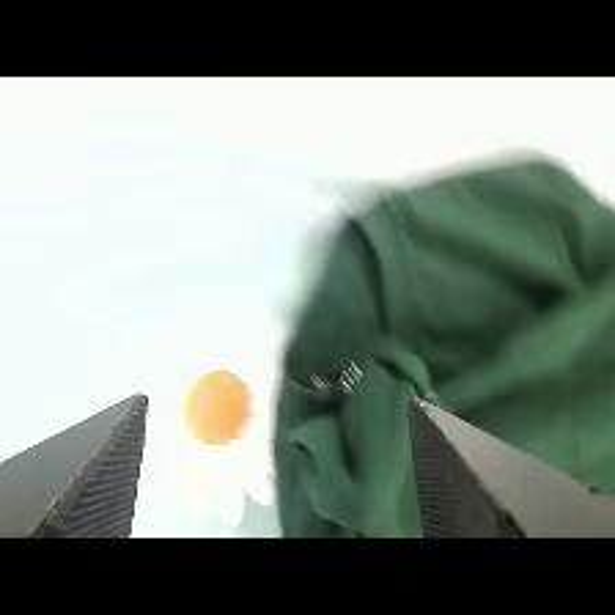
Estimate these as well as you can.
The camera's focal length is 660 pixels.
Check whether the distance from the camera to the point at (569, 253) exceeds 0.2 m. yes
